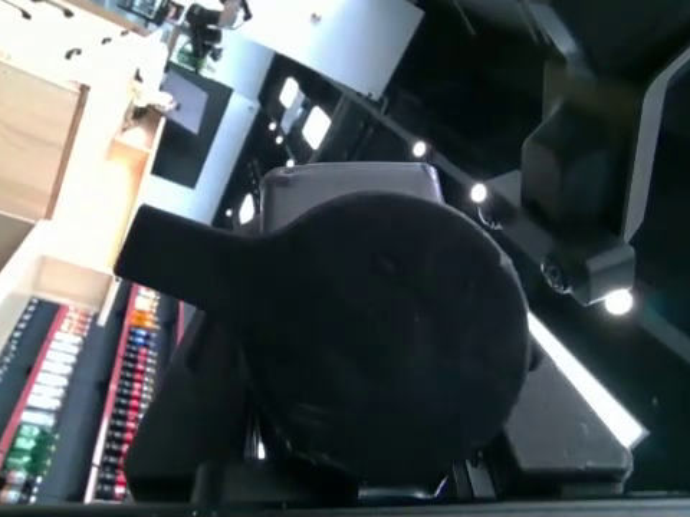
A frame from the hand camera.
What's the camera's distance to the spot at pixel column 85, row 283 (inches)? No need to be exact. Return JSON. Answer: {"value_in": 43}
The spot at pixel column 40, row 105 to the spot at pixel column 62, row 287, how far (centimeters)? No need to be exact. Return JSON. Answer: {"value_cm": 43}
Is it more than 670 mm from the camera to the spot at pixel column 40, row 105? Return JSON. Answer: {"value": true}
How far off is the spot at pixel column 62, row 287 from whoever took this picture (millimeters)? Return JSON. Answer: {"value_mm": 1083}
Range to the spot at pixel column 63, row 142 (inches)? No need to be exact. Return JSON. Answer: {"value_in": 37}
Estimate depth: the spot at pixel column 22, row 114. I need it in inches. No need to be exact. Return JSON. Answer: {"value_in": 35}
